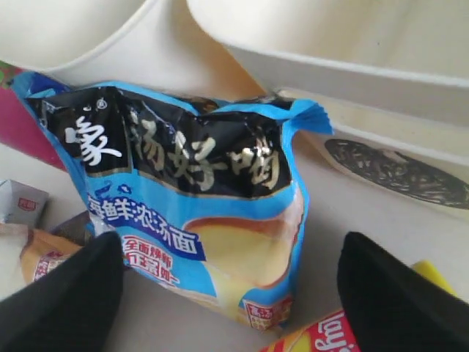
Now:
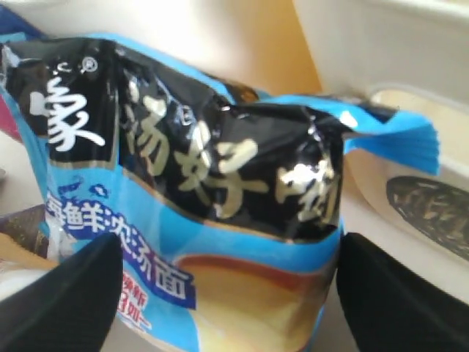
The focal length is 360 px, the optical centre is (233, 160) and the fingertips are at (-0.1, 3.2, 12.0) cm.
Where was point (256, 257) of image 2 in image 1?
[233, 213]
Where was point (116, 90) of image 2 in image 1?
[122, 117]
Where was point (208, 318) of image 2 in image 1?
[215, 265]
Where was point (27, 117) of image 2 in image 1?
[64, 145]
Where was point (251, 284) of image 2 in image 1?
[235, 233]
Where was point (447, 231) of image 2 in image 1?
[377, 174]
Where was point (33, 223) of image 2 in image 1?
[80, 226]
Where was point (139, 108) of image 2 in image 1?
[140, 127]
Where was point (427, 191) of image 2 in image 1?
[345, 147]
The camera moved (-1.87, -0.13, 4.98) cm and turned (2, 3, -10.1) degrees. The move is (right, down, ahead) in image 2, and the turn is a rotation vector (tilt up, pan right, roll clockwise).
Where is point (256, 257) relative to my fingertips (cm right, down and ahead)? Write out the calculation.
Same point in image 1: (233, 213)
Lens distortion: small
Corrected for the turn = (233, 213) rotated by (-2, -3, 10.1) degrees = (204, 223)
Shift in x = 204 - 256 = -52 px
Pixels from centre = 204 - 233 = -29 px
Depth = (focal length * move right - pixels from centre * move ahead) / shift = (360 * (-1.87) - (-29) * 4.98) / (-52) = (-673.2 - (-144.42)) / (-52) = -528.78 / (-52) = 10.2 cm
Right of the camera = (x - centre x) * depth / focal length = (256 - 233) * 10.2 / 360 = 0.7 cm
Down from the camera = (y - centre y) * depth / focal length = (257 - 160) * 10.2 / 360 = 2.7 cm
Offset = (right, down, depth) - fingertips = (0.7, 2.7, 10.2) - (-0.1, 3.2, 12.0) = (0.8, -0.5, -1.8) cm
Between the fingers? maybe
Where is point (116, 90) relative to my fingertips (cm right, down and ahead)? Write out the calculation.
Same point in image 1: (122, 117)
Lens distortion: small, but the parallax is too slight for a reliable depth
Depth: about 11.1 cm
Right of the camera = (x - centre x) * depth / focal length = (116 - 233) * 11.1 / 360 = -3.6 cm
Down from the camera = (y - centre y) * depth / focal length = (90 - 160) * 11.1 / 360 = -2.2 cm
Offset = (right, down, depth) - fingertips = (-3.6, -2.2, 11.1) - (-0.1, 3.2, 12.0) = (-3.5, -5.4, -0.9) cm
Between the fingers? no
